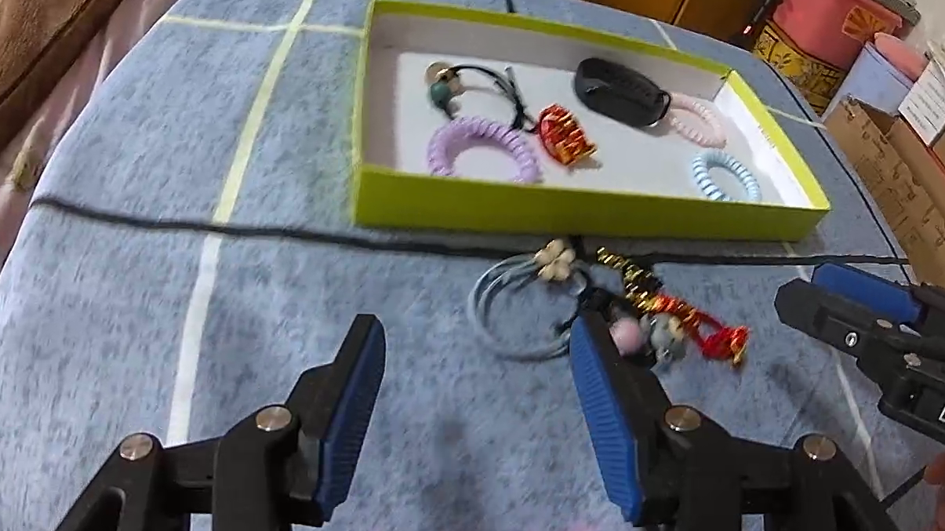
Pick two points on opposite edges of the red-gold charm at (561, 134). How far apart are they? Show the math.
Real span: about 3.5 cm
Edge pixels: (543, 108), (580, 162)
Span in the image = sqrt((580 - 543)^2 + (162 - 108)^2) = 65 px
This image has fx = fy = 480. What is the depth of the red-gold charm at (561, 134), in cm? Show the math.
Depth = focal length * real span / span in the image = 480 * 3.5 / 65 = 25.8 cm
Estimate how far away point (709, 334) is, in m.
0.198
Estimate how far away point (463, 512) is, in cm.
13.0
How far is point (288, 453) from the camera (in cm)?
6.9
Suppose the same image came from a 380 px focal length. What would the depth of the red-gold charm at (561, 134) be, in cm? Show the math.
Depth = focal length * real span / span in the image = 380 * 3.5 / 65 = 20.5 cm
